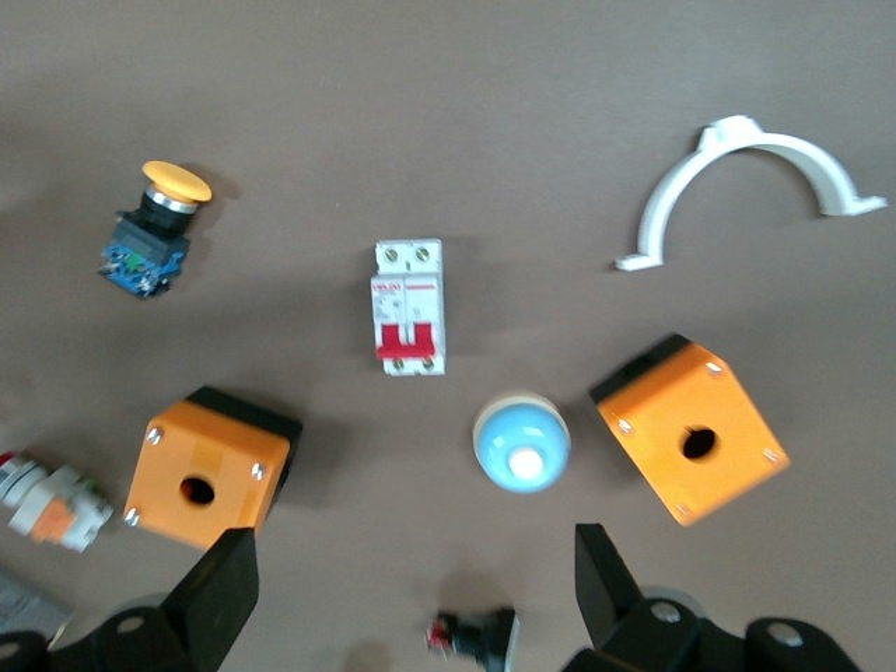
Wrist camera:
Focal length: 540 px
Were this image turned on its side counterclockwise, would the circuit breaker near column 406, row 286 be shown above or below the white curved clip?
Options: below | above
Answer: below
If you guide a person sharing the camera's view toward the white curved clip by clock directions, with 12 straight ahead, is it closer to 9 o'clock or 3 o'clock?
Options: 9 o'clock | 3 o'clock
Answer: 3 o'clock
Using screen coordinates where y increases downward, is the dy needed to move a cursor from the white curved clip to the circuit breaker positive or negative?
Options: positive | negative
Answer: positive
